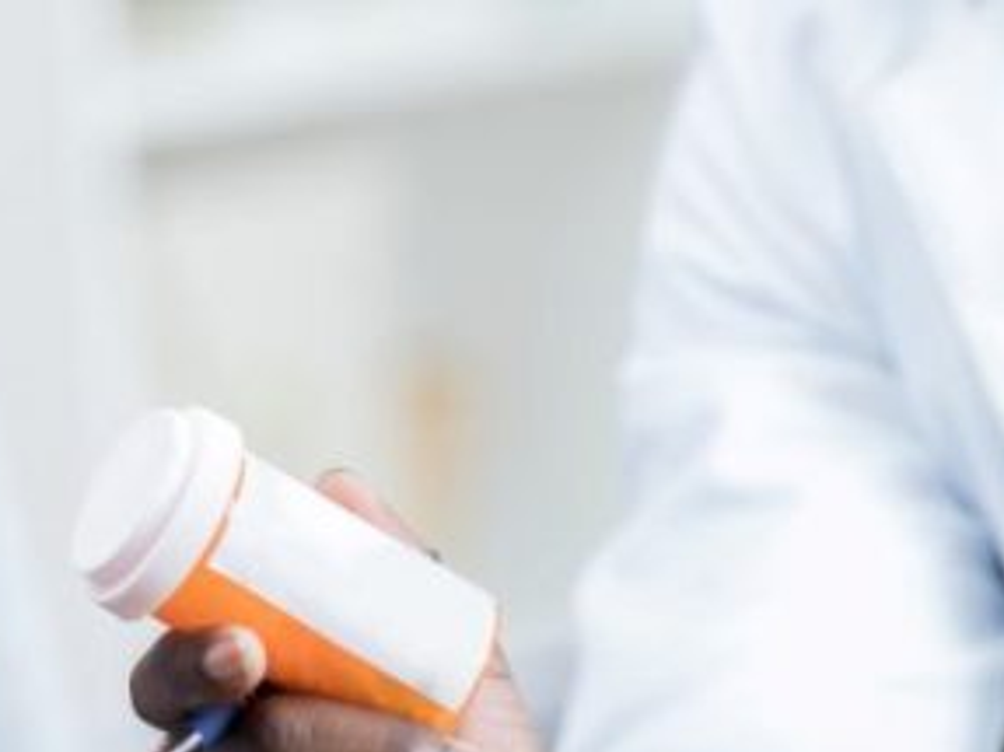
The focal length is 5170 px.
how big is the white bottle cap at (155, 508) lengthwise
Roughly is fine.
0.05 m or so.
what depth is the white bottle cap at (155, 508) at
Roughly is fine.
Maybe 1.22 m.
